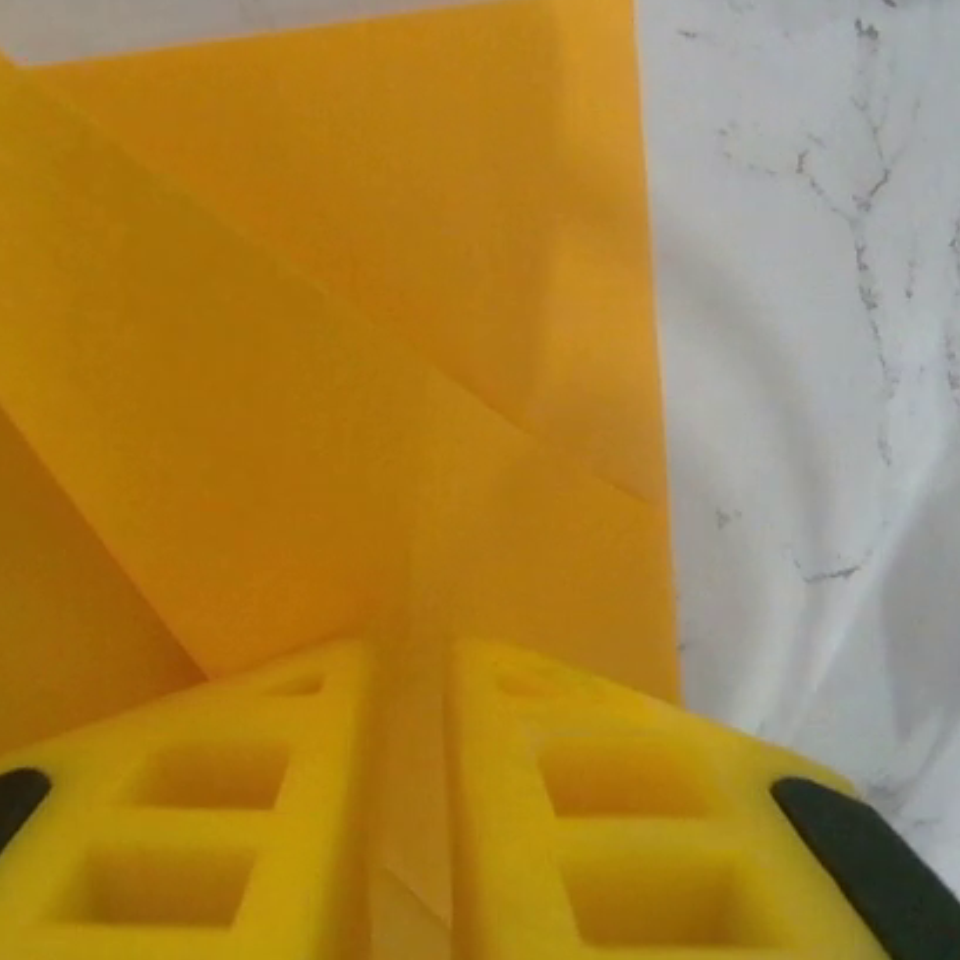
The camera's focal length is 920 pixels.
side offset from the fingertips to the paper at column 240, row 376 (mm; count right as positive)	-14
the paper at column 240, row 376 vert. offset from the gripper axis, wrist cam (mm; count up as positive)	37
